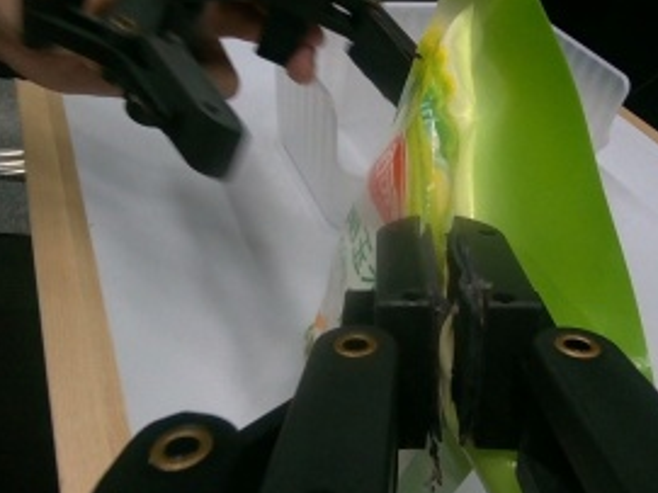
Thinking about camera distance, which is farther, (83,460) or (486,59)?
(83,460)

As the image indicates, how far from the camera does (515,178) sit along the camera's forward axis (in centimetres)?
11.6

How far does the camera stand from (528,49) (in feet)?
0.39

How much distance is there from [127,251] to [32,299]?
6.3 centimetres

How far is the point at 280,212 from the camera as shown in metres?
0.35

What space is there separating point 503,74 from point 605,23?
1.54 meters

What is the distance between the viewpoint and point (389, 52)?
21.7cm

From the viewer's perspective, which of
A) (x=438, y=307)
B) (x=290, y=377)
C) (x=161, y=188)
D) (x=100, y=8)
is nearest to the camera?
(x=438, y=307)

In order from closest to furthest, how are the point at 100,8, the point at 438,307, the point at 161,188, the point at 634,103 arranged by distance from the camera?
the point at 438,307 → the point at 100,8 → the point at 161,188 → the point at 634,103

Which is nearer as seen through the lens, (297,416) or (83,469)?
(297,416)

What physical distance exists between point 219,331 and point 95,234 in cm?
10.0

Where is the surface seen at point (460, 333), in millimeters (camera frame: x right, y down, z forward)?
(20, 13, 79)

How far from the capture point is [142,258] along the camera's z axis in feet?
1.01

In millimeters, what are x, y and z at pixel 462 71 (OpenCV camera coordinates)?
(29, -38, 111)

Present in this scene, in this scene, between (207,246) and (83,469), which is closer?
(83,469)

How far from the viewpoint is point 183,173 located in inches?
14.38

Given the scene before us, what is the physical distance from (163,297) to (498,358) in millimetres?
245

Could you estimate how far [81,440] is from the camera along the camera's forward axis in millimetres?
234

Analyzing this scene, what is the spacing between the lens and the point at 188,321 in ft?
0.92

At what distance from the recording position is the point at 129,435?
0.777ft

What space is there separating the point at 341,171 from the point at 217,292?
9.6cm

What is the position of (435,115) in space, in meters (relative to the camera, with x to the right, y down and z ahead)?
(0.023, -0.028, 0.109)

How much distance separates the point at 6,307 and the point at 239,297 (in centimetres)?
13.2
